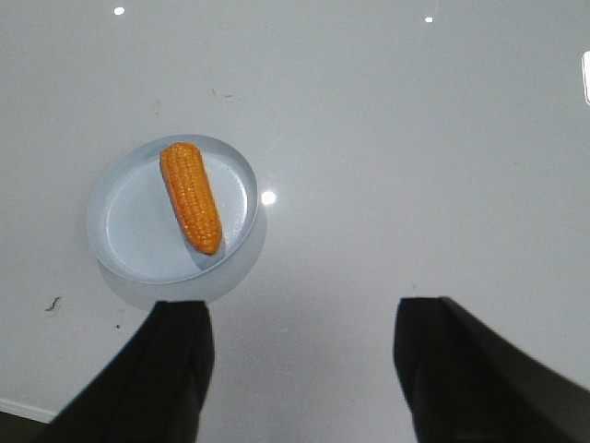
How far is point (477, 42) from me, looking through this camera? 59.3 cm
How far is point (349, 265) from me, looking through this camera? 45.5 cm
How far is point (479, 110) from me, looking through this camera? 53.9 cm
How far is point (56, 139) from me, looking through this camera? 56.3 cm
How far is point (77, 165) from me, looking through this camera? 54.2 cm
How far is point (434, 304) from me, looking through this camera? 10.8 cm
